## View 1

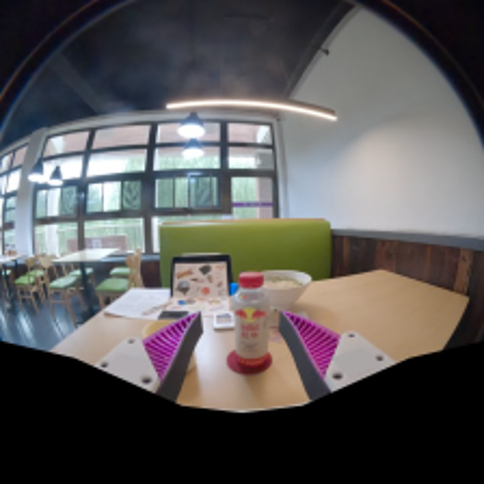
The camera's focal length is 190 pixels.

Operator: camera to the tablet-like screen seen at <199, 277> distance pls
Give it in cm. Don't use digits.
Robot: seventy-two centimetres
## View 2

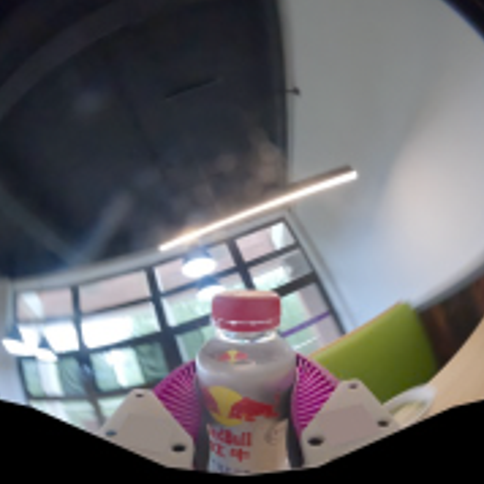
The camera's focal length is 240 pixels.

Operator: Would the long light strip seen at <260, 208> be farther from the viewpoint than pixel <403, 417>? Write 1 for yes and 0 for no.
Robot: 1
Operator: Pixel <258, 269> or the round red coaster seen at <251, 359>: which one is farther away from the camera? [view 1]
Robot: pixel <258, 269>
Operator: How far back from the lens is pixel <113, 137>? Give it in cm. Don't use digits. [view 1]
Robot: two hundred forty-seven centimetres
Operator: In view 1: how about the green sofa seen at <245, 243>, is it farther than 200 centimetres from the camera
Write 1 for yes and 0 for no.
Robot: 0
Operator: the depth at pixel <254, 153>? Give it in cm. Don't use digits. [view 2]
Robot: two hundred ninety-four centimetres
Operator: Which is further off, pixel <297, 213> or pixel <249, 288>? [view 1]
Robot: pixel <297, 213>
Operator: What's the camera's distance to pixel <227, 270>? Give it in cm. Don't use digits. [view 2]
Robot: three hundred fifty-five centimetres
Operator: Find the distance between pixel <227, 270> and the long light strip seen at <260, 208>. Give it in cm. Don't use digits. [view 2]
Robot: two hundred thirty-six centimetres
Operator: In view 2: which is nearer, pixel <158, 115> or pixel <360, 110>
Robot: pixel <360, 110>
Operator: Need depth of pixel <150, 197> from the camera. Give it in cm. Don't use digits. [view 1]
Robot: two hundred eighty-nine centimetres
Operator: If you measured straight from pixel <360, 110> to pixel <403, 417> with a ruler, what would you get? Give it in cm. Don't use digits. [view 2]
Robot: one hundred seventy-seven centimetres
